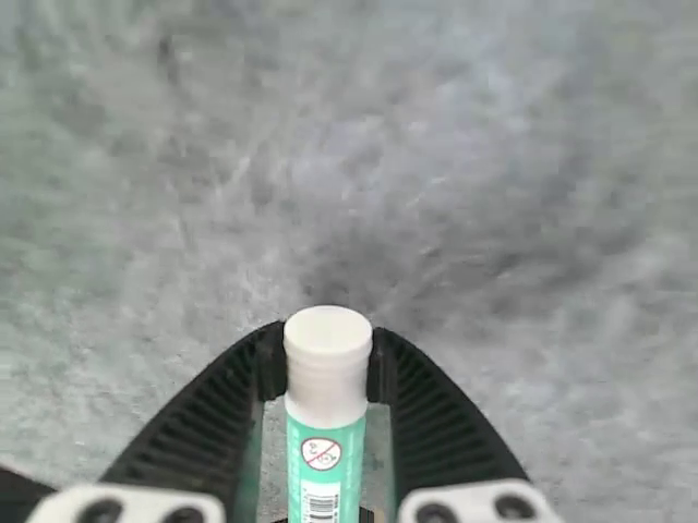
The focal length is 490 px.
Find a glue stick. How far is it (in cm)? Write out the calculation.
Pixel: (328, 338)
Endpoints: (287, 414), (364, 414)
Span in the image = 364 - 287 = 77 px
Real span ~ 1.9 cm
Distance = focal length * real span / span in the image = 490 * 1.9 / 77 = 12.1 cm
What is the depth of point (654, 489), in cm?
16.1
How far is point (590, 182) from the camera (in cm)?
11.7
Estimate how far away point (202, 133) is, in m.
0.110
